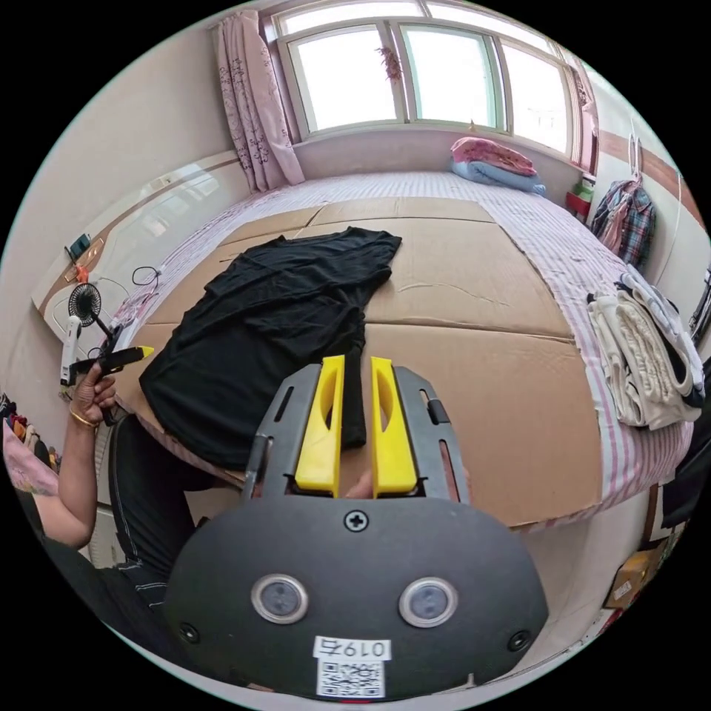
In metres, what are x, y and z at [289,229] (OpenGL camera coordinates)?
(-0.306, 0.645, -0.867)

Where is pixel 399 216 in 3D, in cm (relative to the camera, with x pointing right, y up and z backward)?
(19.5, 61.2, -74.3)

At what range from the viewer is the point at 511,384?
282 millimetres

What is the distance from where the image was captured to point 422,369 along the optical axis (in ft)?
1.083

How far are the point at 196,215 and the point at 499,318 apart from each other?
241.7cm

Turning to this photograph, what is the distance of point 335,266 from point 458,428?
494mm

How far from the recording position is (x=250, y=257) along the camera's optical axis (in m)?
0.716

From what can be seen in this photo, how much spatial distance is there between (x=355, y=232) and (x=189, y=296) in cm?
70.2

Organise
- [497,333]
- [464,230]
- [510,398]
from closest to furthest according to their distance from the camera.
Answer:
1. [510,398]
2. [497,333]
3. [464,230]

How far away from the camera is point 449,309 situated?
39.4 centimetres

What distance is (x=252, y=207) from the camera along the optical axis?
1.508 meters

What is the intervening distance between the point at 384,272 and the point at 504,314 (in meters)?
0.284

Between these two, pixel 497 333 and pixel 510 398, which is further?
pixel 497 333

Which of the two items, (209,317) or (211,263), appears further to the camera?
(211,263)

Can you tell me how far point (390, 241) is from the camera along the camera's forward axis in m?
0.578

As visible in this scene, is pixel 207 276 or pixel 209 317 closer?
pixel 209 317

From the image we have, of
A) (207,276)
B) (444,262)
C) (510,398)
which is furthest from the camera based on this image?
(207,276)

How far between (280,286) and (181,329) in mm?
339

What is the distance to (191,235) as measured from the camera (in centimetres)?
130.7

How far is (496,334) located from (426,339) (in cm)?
14.1

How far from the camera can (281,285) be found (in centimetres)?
52.6

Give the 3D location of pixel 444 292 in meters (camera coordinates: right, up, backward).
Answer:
(0.205, 0.157, -0.427)

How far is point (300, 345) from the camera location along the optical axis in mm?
381
